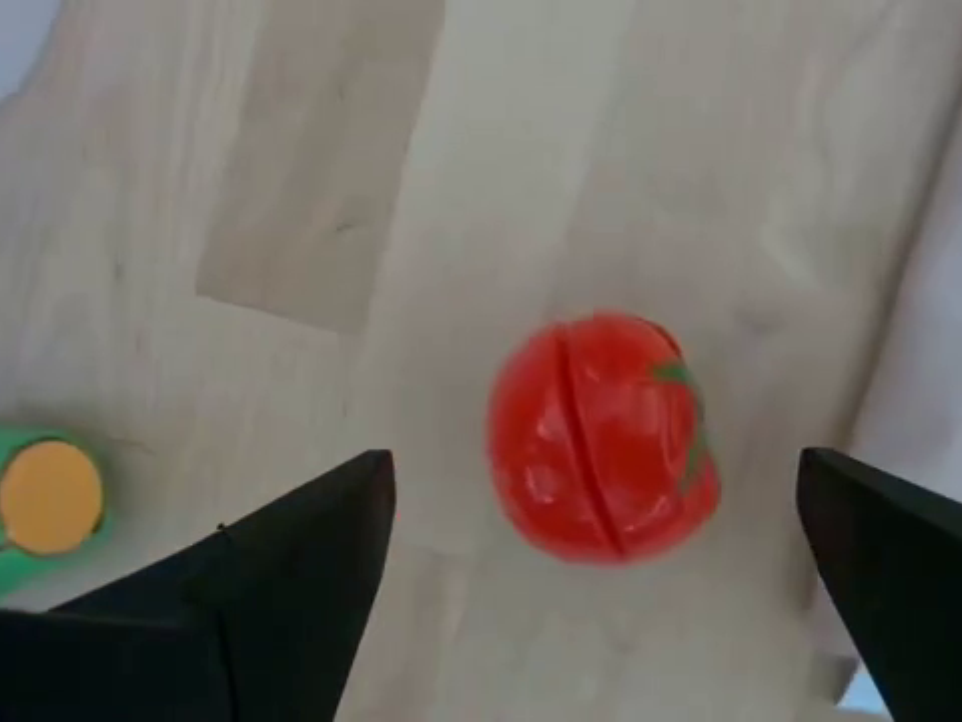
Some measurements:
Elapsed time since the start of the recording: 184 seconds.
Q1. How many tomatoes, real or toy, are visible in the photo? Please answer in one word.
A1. One

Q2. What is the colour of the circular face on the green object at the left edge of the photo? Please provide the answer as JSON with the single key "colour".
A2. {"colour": "orange"}

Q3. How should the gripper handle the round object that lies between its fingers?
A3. The gripper should close gently and evenly around its sides, as the object has a visible seam and might come apart.

Q4. What's the fingertip-to-target distance if the target is the red tomato at (604,462)? Answer in mm.
A4. 13 mm

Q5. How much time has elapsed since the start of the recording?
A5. The elapsed time since the start of the recording is 184 seconds.

